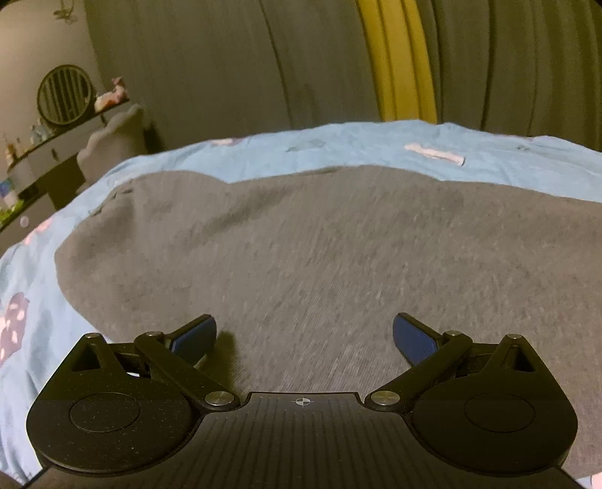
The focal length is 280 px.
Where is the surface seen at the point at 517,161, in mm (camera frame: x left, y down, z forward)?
(-272, -107, 263)

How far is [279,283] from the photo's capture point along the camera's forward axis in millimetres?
183

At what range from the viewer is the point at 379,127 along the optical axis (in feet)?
1.372

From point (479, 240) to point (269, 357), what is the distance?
0.160 m

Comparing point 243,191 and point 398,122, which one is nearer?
point 243,191

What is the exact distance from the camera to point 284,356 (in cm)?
13.9

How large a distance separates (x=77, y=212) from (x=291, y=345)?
1.865ft

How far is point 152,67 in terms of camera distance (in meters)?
1.143

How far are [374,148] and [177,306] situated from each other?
0.302 m

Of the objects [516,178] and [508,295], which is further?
[516,178]

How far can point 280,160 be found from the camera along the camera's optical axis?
14.32 inches

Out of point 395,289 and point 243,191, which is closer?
point 395,289

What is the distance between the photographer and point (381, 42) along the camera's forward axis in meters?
0.805

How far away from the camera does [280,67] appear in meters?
1.005

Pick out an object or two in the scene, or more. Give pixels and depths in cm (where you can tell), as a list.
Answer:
- light blue bedsheet (338, 143): 37.8 cm
- round mirror (64, 94)

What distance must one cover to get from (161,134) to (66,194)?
668 millimetres

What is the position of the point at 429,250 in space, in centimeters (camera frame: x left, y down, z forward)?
(-8.6, 0.3, 17.5)

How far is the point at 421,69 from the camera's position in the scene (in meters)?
0.803
